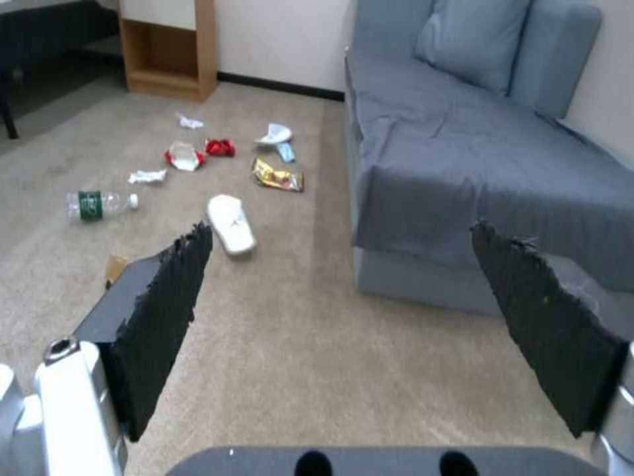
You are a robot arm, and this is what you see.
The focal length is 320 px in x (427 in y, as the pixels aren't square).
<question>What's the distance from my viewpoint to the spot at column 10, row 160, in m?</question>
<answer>1.082 meters</answer>
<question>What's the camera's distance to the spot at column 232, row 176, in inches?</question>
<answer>47.6 inches</answer>
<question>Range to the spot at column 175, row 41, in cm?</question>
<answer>188.4 centimeters</answer>
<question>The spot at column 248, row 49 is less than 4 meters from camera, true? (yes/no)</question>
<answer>yes</answer>
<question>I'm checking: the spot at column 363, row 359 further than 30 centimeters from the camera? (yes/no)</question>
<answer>yes</answer>
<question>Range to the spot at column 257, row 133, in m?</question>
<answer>1.545 meters</answer>
